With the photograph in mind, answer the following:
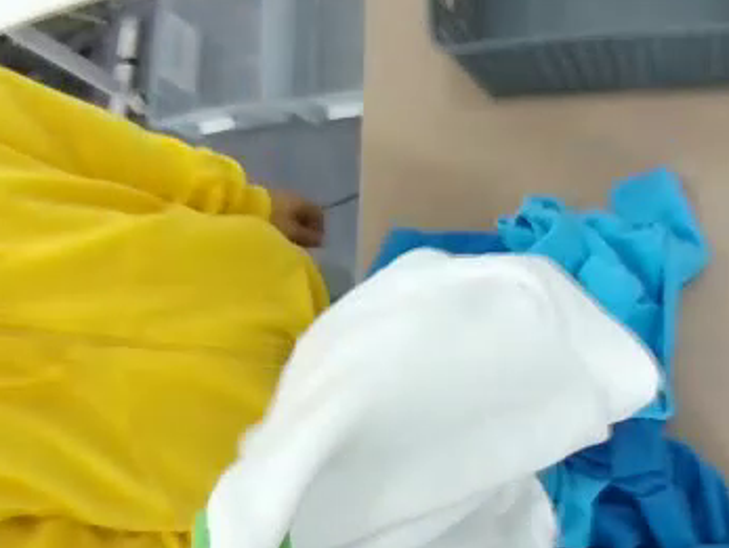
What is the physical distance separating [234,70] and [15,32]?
1.945 feet

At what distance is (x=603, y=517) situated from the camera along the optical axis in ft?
1.90

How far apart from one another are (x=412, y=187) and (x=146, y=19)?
5.688 feet

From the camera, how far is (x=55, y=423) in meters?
0.50

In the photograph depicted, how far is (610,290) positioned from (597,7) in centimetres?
31.6

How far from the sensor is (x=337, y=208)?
181.5 centimetres

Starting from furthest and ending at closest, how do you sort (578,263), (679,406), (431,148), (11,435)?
1. (431,148)
2. (679,406)
3. (578,263)
4. (11,435)

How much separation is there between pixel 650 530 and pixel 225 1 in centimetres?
188.5

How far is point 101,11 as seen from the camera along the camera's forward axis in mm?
2294

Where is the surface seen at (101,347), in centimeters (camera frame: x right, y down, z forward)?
(-19.6, 5.4, 54.5)

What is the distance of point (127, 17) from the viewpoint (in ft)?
7.26

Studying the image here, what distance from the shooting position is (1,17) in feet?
3.71

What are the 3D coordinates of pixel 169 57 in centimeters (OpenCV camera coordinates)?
(-52.4, -60.3, 199.5)

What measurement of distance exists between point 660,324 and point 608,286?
67 mm

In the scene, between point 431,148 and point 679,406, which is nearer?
point 679,406

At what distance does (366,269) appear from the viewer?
0.77m

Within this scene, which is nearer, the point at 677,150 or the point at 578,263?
the point at 578,263

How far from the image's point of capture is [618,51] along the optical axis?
60.4 centimetres

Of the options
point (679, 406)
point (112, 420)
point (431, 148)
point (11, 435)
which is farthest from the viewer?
point (431, 148)

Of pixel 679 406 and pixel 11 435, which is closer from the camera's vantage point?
pixel 11 435

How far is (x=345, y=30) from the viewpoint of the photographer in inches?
73.55

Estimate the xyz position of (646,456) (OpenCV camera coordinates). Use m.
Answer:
(0.222, 0.137, 0.554)

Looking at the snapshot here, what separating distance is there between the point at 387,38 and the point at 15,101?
408 mm
